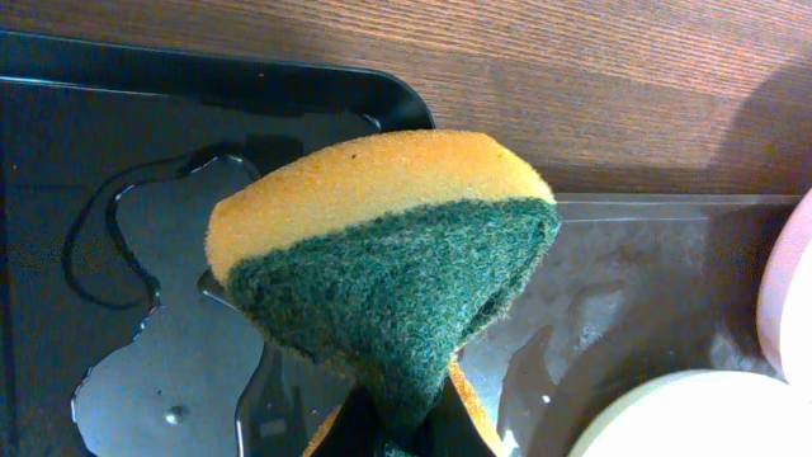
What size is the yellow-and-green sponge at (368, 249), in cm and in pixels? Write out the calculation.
Physical size ≈ 5.1 cm
Endpoints: (291, 348), (461, 132)
Apparent size = sqrt((461 - 291)^2 + (348 - 132)^2) = 275 px
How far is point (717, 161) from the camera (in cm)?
24.5
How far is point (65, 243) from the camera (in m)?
0.147
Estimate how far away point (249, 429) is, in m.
0.177
